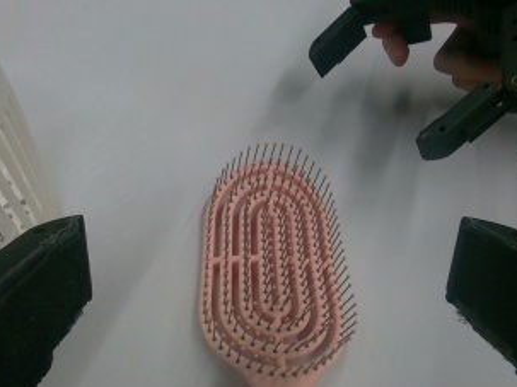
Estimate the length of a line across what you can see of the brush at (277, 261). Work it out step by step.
Actual size ≈ 8.0 cm
Edge pixels: (201, 266), (343, 258)
Size in pixels = √((343 − 201)² + (266 − 258)²) = 142 px
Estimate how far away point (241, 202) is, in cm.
21.1
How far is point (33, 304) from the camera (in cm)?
6.7
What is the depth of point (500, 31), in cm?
18.4
